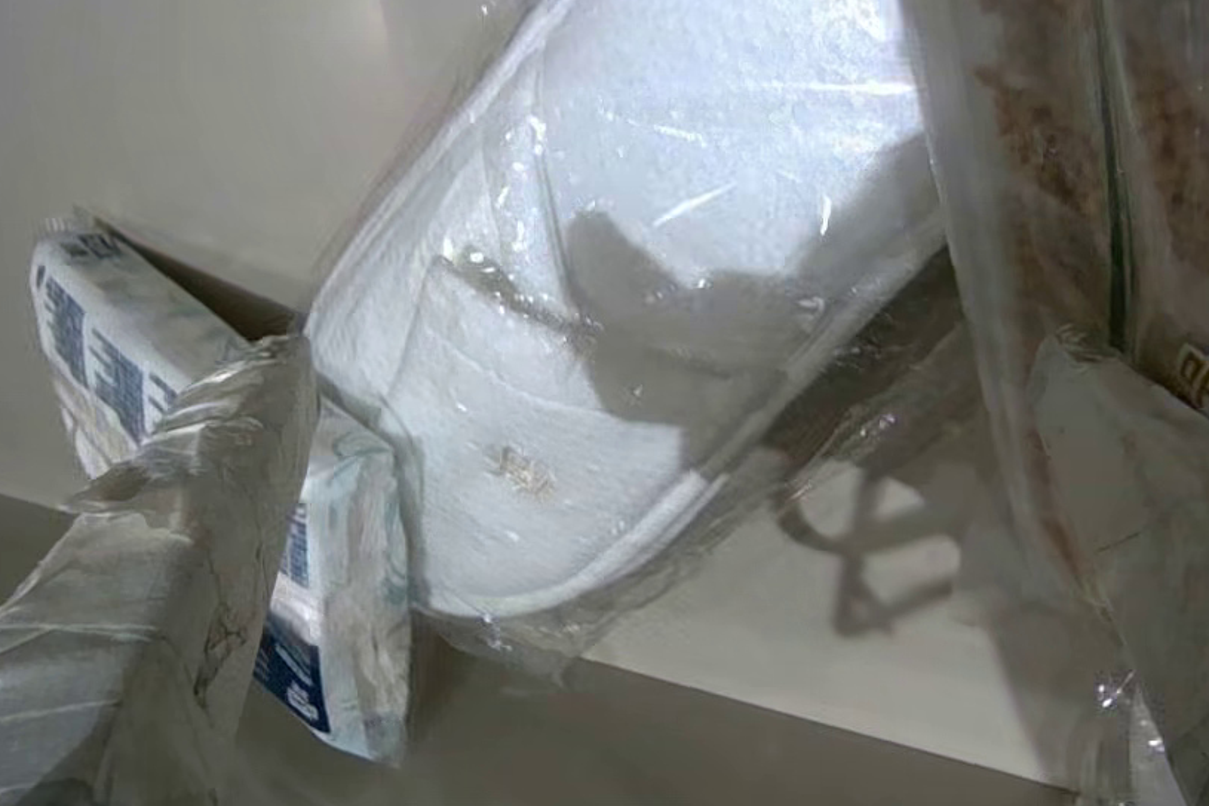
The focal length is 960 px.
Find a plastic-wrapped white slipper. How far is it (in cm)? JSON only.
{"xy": [650, 224], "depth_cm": 18.9}
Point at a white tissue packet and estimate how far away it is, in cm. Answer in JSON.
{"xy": [137, 340], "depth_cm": 28.7}
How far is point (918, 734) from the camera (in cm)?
26.5
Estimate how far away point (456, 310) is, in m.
0.221
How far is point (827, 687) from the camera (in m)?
0.274
